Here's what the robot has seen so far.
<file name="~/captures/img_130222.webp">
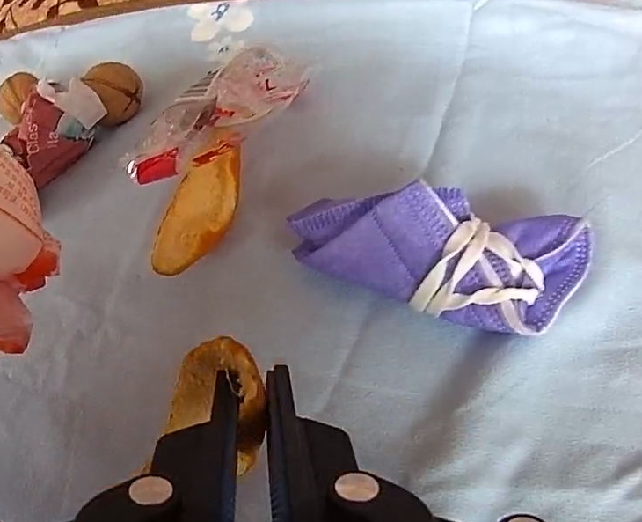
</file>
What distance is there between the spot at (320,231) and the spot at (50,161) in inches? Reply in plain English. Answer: Looks like 5.9 inches.
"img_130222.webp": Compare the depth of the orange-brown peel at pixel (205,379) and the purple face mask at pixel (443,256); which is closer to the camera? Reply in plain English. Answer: The nearer one is the orange-brown peel.
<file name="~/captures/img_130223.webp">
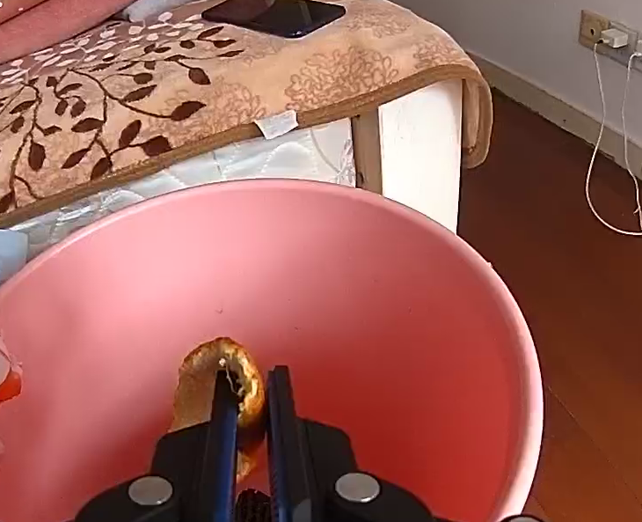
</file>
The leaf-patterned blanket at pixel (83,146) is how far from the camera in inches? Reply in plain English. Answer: Close to 15.5 inches.
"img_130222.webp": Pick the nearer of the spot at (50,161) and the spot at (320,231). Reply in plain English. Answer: The spot at (320,231) is in front.
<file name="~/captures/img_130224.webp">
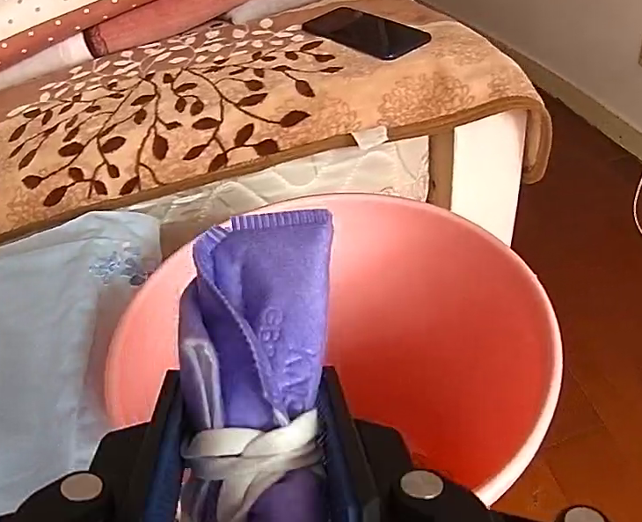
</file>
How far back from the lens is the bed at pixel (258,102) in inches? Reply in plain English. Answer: Roughly 19.8 inches.
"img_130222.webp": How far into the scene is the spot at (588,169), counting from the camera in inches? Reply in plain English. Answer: Approximately 7.6 inches.
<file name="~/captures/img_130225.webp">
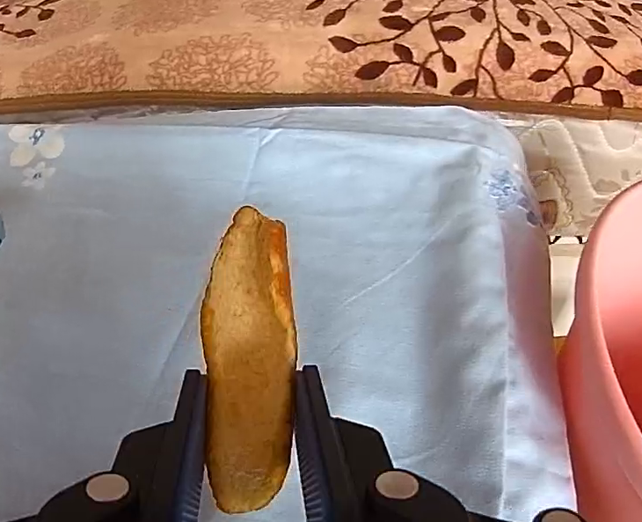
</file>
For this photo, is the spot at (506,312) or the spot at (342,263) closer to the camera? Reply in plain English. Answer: Going with the spot at (506,312).
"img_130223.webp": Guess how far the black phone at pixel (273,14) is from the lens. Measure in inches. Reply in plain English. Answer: It's 19.6 inches away.
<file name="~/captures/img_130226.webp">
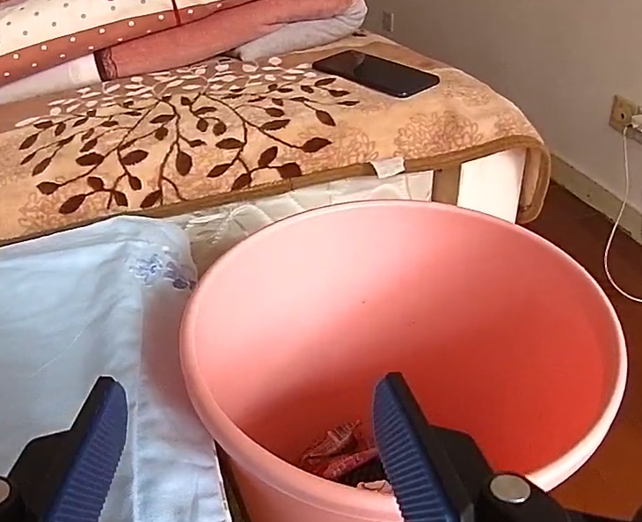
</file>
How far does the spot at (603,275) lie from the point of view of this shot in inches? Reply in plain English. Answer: Roughly 44.4 inches from the viewpoint.
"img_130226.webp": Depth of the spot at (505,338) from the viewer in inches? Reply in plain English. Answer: Somewhere near 13.3 inches.
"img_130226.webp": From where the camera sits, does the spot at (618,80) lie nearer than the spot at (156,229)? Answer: no
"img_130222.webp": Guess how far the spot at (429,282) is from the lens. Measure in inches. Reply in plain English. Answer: 6.3 inches or so.
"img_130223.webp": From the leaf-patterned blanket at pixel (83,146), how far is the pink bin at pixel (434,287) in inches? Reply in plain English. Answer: It comes to 12.2 inches.
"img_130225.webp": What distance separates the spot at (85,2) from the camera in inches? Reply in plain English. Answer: That's 18.6 inches.
